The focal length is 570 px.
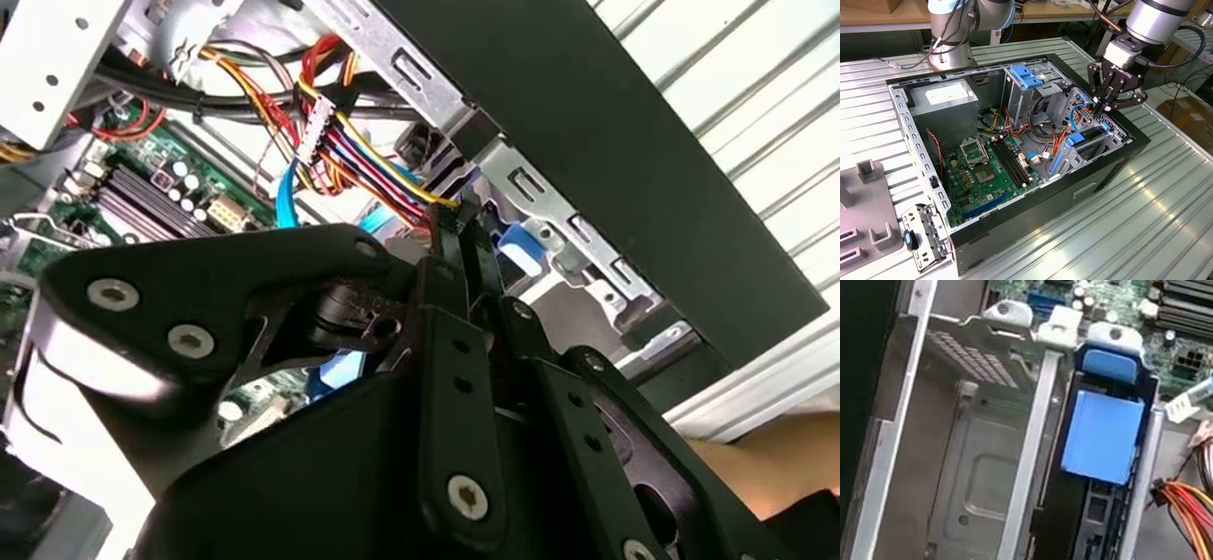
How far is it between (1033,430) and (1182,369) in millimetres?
161

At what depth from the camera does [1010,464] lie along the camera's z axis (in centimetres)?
33.8

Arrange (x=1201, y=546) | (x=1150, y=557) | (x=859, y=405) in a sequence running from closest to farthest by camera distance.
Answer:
(x=859, y=405) < (x=1201, y=546) < (x=1150, y=557)

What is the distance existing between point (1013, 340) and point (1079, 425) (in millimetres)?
42

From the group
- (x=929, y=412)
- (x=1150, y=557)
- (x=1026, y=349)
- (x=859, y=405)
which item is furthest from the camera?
(x=1150, y=557)

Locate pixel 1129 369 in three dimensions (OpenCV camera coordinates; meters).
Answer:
(0.032, -0.016, 0.174)

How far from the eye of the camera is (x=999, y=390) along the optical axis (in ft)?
1.101

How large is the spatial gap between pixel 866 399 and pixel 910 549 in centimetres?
14.1

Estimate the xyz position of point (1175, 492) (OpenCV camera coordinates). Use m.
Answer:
(0.074, 0.036, 0.275)

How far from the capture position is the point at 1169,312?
0.315 meters

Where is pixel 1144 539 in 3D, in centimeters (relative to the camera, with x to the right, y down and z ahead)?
(6.9, 7.0, 32.1)

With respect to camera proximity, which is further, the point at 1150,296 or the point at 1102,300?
the point at 1102,300

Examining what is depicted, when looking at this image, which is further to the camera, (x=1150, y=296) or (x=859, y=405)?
(x=1150, y=296)

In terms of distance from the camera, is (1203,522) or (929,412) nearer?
(1203,522)

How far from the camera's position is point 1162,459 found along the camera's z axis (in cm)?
32.2

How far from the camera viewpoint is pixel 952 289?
0.283 metres

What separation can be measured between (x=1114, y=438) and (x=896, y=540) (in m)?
0.132

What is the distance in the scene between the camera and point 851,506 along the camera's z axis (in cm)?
17.0

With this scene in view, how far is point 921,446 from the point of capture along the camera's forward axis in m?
0.283

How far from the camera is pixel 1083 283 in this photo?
0.326 metres

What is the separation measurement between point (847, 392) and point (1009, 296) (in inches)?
6.91

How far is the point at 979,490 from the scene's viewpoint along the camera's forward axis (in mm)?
338
